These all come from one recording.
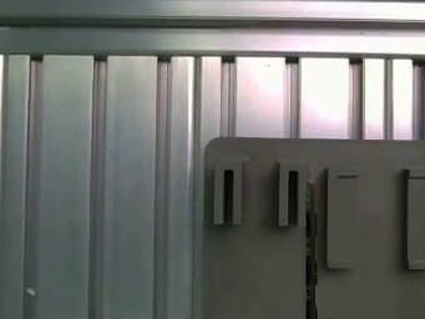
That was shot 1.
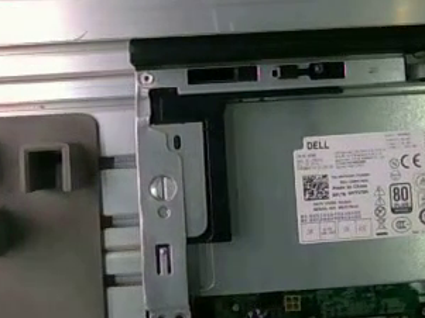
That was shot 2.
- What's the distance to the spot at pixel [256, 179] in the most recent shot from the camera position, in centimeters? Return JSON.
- {"estimate_cm": 22.4}
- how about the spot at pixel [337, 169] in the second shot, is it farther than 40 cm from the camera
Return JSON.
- {"estimate": false}
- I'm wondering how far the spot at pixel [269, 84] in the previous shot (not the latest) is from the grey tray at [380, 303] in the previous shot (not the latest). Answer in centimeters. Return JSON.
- {"estimate_cm": 14.9}
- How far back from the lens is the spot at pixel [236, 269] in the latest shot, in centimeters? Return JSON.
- {"estimate_cm": 22.5}
